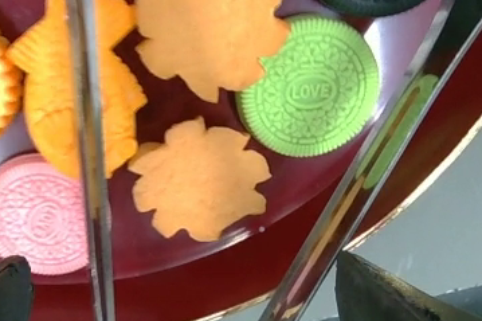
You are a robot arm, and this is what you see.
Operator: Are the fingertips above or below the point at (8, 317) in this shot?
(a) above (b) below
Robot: a
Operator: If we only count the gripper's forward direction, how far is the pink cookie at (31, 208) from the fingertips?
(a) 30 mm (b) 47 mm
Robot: a
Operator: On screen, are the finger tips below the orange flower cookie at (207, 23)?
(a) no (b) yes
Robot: b
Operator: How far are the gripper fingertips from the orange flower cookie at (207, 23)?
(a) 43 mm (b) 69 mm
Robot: b
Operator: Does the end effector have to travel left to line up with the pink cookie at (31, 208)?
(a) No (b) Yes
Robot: b
